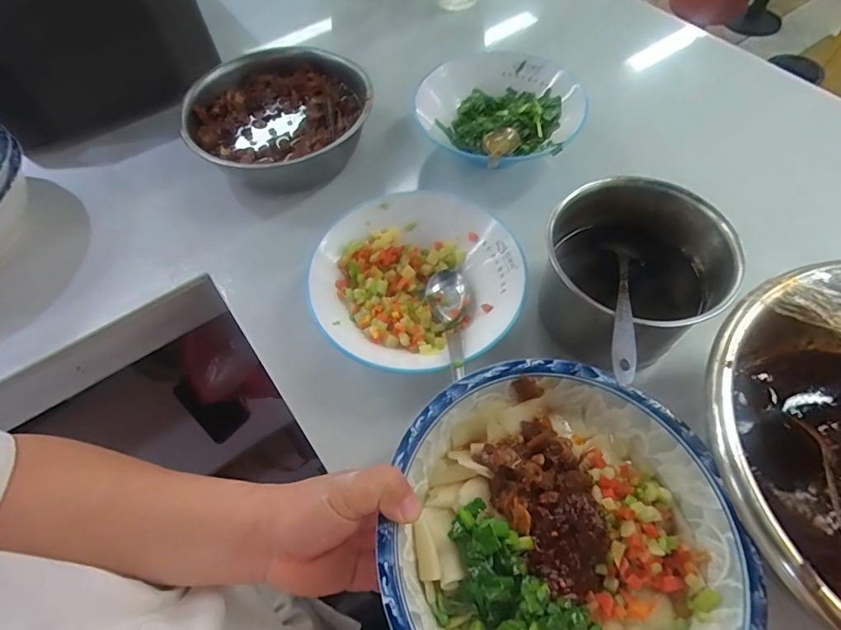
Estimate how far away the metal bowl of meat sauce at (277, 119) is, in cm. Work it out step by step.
Edges: (181, 112), (369, 112)
Physical size ≈ 21.8 cm
Size in the image = 369 − 181 = 188 px
Focal length ≈ 480 px
Depth = focal length × physical size ÷ size in the image = 480 × 21.8 ÷ 188 = 55.7 cm
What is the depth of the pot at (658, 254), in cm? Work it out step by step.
Edges: (544, 273), (744, 273)
Physical size ≈ 17.7 cm
Size in the image = 744 − 544 = 200 px
Depth = focal length × physical size ÷ size in the image = 480 × 17.7 ÷ 200 = 42.5 cm
